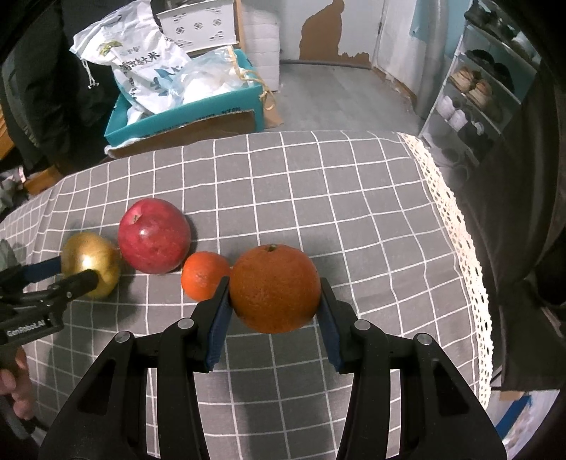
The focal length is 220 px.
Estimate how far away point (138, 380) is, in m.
0.05
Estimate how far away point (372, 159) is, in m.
0.23
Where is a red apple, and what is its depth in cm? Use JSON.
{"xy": [154, 232], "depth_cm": 15.5}
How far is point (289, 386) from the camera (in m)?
0.15
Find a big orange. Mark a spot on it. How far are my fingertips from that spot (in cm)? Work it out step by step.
Where the fingertips would meet: pixel (275, 289), depth ~ 12.9 cm
Big orange: pixel (274, 280), depth ~ 8.9 cm
Forward = object depth - fingertip depth = 8.9 - 12.9 = -4.0 cm
Right of the fingertips ~ -0.1 cm
Down from the fingertips ~ -1.5 cm
Straight-line distance = sqrt(forward**2 + right**2 + down**2) = sqrt((-4.0)**2 + (-0.1)**2 + (-1.5)**2) = 4.3 cm
